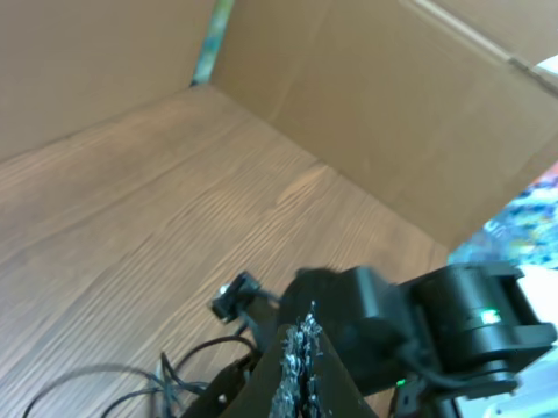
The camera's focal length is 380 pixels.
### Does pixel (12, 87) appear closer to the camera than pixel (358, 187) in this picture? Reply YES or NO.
YES

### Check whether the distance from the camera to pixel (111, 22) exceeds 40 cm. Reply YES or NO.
YES

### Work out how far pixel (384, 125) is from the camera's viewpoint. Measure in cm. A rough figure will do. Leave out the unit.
89

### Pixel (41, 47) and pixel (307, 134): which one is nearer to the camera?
pixel (41, 47)

